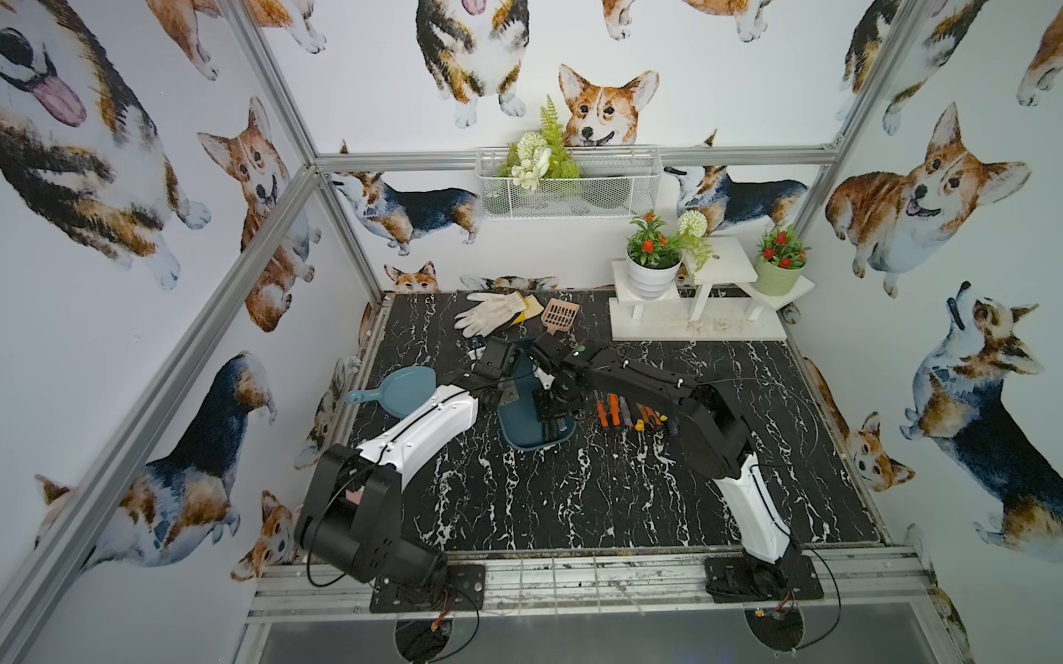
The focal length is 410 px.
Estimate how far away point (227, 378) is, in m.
0.692
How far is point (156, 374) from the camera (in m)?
0.564
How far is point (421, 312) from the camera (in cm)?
119.9
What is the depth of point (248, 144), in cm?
75.7
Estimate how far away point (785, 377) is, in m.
1.049
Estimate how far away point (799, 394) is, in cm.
101.2
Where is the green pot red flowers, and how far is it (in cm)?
(779, 264), 94.2 cm
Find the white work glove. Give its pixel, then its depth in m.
(493, 309), 1.175 m
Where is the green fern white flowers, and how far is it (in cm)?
(544, 153), 79.5 cm
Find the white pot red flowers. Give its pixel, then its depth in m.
(654, 257), 0.894 m
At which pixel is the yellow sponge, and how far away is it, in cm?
(533, 306), 118.7 cm
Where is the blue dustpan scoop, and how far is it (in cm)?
(396, 392), 103.7 cm
